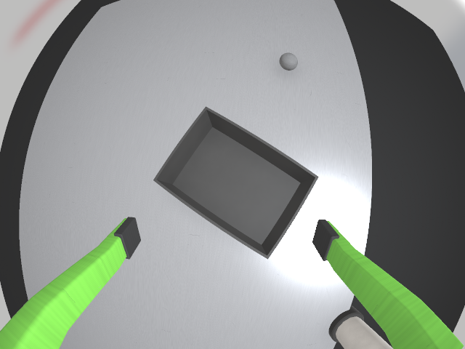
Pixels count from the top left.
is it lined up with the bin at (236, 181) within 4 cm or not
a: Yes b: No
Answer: b
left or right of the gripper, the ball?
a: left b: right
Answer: b
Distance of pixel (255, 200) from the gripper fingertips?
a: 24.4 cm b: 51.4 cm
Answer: a
